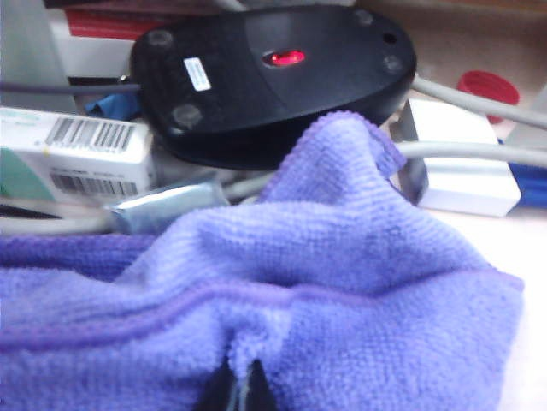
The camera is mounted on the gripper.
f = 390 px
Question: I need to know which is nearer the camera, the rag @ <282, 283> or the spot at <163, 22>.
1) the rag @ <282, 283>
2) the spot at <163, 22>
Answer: 1)

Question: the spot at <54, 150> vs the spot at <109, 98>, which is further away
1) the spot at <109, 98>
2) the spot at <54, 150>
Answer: 1)

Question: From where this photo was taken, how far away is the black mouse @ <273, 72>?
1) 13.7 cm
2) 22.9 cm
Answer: 1)

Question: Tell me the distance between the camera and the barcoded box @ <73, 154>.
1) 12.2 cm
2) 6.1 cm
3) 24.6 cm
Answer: 1)

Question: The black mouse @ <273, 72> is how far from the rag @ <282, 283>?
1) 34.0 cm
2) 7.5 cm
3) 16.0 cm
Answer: 2)

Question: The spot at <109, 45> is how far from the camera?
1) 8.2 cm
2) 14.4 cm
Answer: 2)

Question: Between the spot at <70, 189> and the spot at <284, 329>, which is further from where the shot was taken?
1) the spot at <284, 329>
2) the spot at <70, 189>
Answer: 2)

